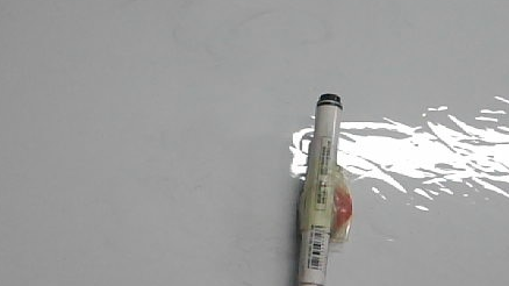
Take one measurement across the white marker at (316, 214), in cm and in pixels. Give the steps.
Actual size ≈ 1.9 cm
Edge pixels: (299, 213), (332, 216)
Apparent size = √((332 − 299)² + (216 − 213)²) = 33 px
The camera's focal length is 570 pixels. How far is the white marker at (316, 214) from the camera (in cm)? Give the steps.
Depth = focal length × actual size / apparent size = 570 × 1.9 / 33 = 32.8 cm
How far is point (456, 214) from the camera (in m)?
0.344
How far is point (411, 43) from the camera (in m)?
0.394
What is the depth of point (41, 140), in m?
0.355
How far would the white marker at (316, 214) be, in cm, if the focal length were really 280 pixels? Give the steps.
Depth = focal length × actual size / apparent size = 280 × 1.9 / 33 = 16.1 cm
